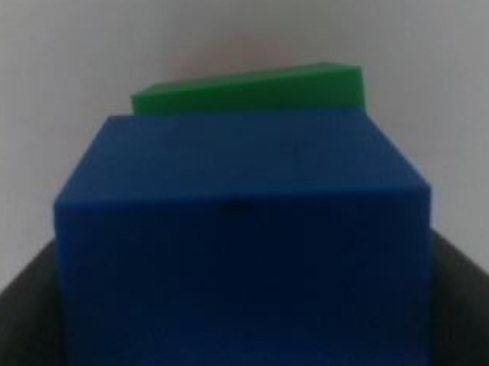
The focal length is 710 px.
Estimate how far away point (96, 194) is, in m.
0.111
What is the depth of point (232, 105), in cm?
18.4
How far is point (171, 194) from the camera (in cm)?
10.9
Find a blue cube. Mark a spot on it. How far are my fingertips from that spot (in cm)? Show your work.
Where the fingertips would meet: pixel (252, 294), depth ≈ 11.9 cm
Blue cube: pixel (246, 216), depth ≈ 10.8 cm
Ahead = object depth - fingertip depth = 10.8 - 11.9 = -1.1 cm
Right of the fingertips ≈ -0.1 cm
Down from the fingertips ≈ -1.5 cm
Total distance = √(ahead² + right² + down²) = √((-1.1)² + (-0.1)² + (-1.5)²) = 1.9 cm
